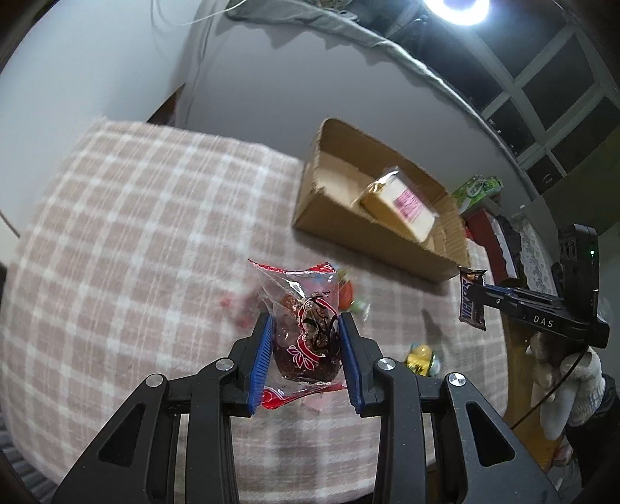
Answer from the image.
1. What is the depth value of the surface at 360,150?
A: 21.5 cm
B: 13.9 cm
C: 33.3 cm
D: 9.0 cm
C
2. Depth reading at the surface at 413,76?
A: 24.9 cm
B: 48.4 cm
B
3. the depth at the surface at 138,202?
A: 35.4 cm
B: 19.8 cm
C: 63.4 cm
B
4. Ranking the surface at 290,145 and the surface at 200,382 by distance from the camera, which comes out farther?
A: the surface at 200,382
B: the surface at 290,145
B
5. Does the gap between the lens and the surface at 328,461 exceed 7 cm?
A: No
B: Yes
B
